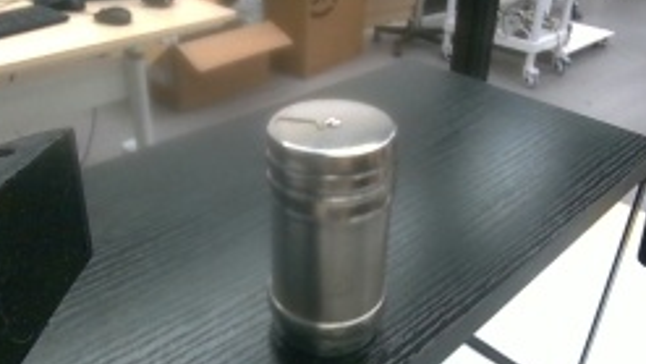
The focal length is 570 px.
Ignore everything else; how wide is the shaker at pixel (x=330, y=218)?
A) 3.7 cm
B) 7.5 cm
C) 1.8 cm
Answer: A)
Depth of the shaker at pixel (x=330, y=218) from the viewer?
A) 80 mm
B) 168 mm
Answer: B)
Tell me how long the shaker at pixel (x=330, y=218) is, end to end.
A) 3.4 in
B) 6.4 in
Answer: A)
